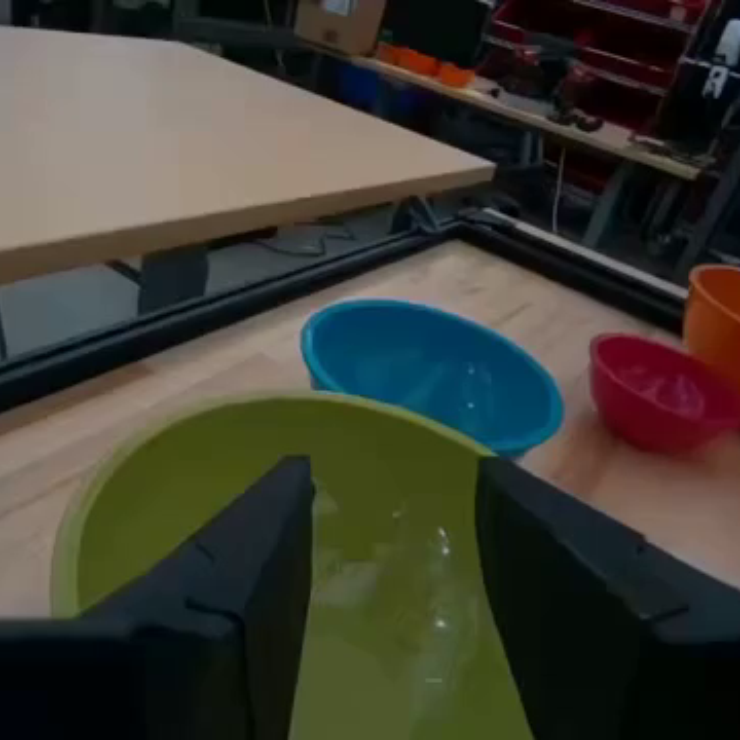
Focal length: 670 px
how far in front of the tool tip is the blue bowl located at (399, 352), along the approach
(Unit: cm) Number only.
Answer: 31.9
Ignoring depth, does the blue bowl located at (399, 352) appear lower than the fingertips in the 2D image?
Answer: no
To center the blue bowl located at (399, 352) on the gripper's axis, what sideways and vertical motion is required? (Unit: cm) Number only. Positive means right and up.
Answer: (2.2, -7.8)
